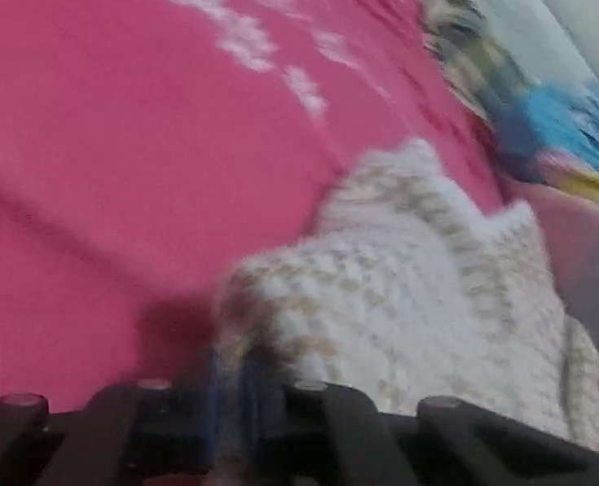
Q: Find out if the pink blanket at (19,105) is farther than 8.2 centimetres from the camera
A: Yes
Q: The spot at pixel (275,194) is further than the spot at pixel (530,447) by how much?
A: 21.6 centimetres
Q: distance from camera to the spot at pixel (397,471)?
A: 7.5 centimetres
